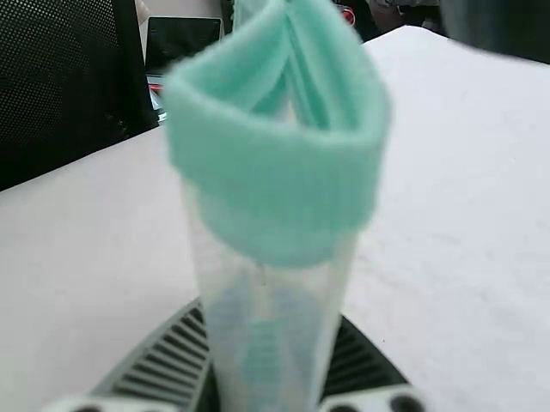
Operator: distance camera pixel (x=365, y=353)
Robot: ~9.6 centimetres
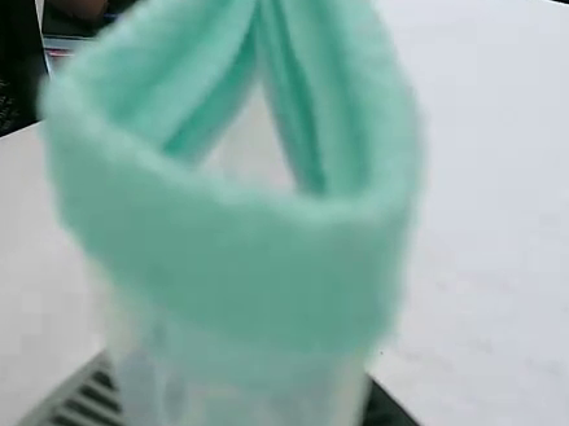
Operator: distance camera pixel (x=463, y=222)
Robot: ~33.9 centimetres
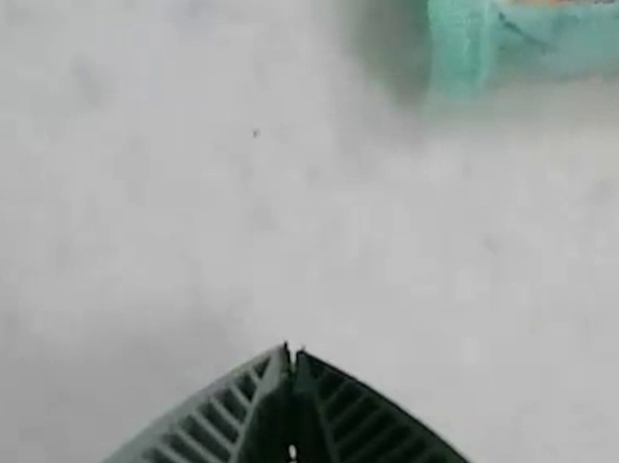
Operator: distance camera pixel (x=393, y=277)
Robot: ~16.0 centimetres
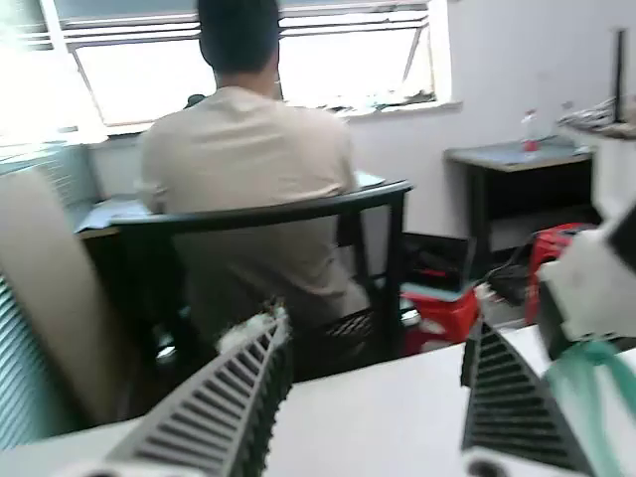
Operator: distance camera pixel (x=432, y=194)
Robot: ~250.8 centimetres
